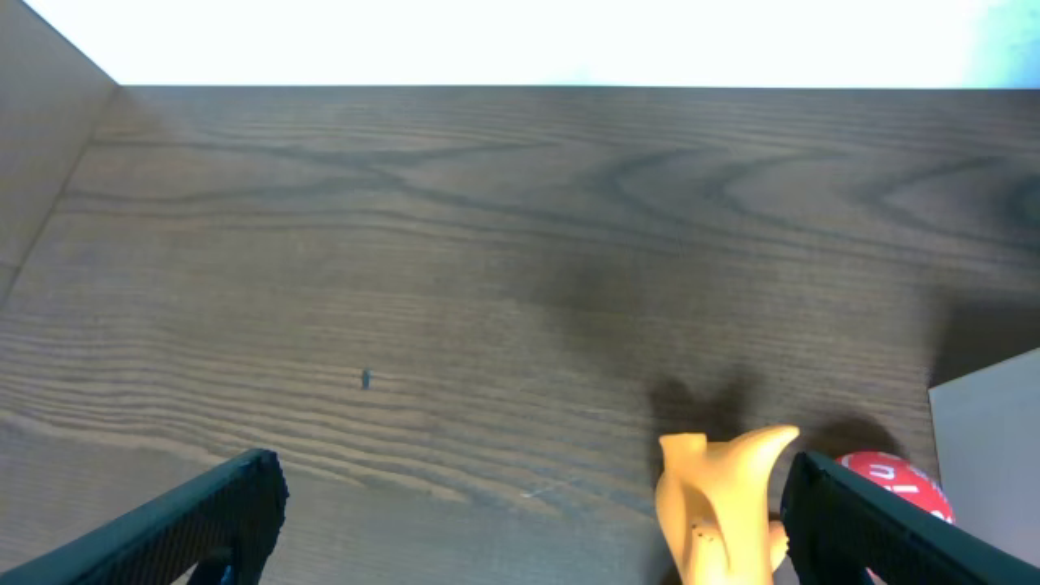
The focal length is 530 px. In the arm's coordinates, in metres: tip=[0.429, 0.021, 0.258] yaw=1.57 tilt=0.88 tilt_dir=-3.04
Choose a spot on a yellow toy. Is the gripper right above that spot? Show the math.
Yellow toy: at (727, 545)
Going straight down, the gripper lands at: (572, 514)
Gap right in the image: about 0.078 m
Gap up in the image: about -0.015 m
Image right, in the arm's axes = (cos(yaw), sin(yaw)) = (cos(1.57), sin(1.57)) = (0.001, 1.000)
Image up, in the arm's axes = (-sin(yaw), cos(yaw)) = (-1.000, 0.001)
Move = gap right * image right + gap up * image up = 0.078 * (0.001, 1.000) + (-0.015) * (-1.000, 0.001) = (0.015, 0.078) m
New position = tip + move = (0.429, 0.021) + (0.015, 0.078) = (0.444, 0.099) m
Length of the move = sqrt(0.015^2 + 0.078^2) = 0.079 m
Lined up (within 0.02 m)? 0.079 >= 0.02, so no
